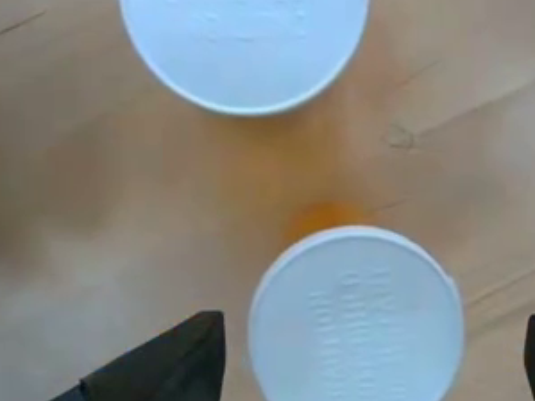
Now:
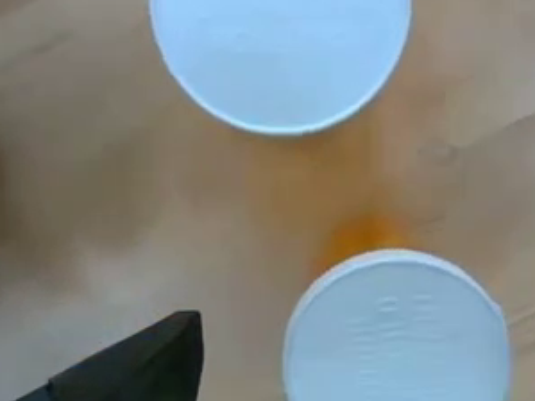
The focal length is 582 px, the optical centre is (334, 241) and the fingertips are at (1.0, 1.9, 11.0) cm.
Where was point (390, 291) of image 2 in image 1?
[351, 264]
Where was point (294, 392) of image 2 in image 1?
[258, 362]
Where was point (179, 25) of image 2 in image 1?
[149, 11]
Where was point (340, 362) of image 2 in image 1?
[303, 331]
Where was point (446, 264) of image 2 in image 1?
[403, 239]
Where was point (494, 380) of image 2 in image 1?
[448, 351]
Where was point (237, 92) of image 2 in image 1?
[206, 76]
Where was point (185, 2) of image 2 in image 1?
out of view
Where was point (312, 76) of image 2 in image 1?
[273, 60]
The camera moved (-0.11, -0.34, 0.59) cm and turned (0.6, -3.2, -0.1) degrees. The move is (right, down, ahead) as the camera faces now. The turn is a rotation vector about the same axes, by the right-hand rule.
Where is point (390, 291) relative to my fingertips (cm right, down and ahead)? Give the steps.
Same point in image 1: (351, 264)
Lens distortion: small
Corrected for the turn = (351, 264) rotated by (-0.6, 3.2, 0.1) degrees = (384, 270)
Disparity in y = 270 - 291 = -21 px
Pixels from centre = 270 - 241 = 29 px
Depth = (focal length * move down - pixels from centre * move ahead) / disparity = (582 * (-0.34) - 29 * 0.59) / (-21) = (-197.88 - 17.11) / (-21) = -214.99 / (-21) = 10.2 cm
Right of the camera = (x - centre x) * depth / focal length = (390 - 334) * 10.2 / 582 = 1.0 cm
Down from the camera = (y - centre y) * depth / focal length = (291 - 241) * 10.2 / 582 = 0.9 cm
From the fingertips = (right, down, depth) - fingertips = (1.0, 0.9, 10.2) - (1.0, 1.9, 11.0) = (0.0, -1.0, -0.8) cm
Would the fingertips close on that exact spot? maybe
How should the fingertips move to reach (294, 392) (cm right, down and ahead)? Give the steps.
Same point in image 1: (258, 362)
Lens distortion: small
Corrected for the turn = (258, 362) rotated by (-0.6, 3.2, 0.1) degrees = (291, 368)
Disparity in y = 368 - 392 = -24 px
Pixels from centre = 368 - 241 = 127 px
Depth = (focal length * move down - pixels from centre * move ahead) / disparity = (582 * (-0.34) - 127 * 0.59) / (-24) = (-197.88 - 74.93) / (-24) = -272.81 / (-24) = 11.4 cm
Right of the camera = (x - centre x) * depth / focal length = (294 - 334) * 11.4 / 582 = -0.8 cm
Down from the camera = (y - centre y) * depth / focal length = (392 - 241) * 11.4 / 582 = 3.0 cm
From the fingertips = (right, down, depth) - fingertips = (-0.8, 3.0, 11.4) - (1.0, 1.9, 11.0) = (-1.8, 1.1, 0.4) cm
Would the fingertips close on that exact spot? maybe
